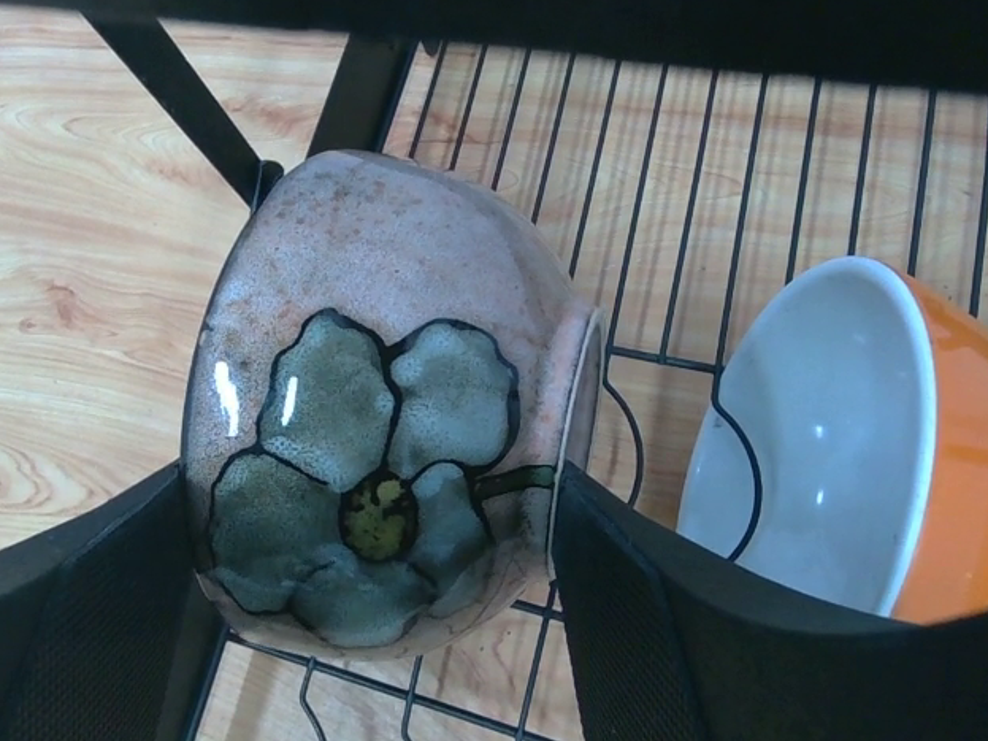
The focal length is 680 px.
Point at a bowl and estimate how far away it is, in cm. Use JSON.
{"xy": [395, 375], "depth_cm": 10.9}
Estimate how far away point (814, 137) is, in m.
0.25
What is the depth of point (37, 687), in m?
0.07
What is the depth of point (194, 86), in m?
0.14
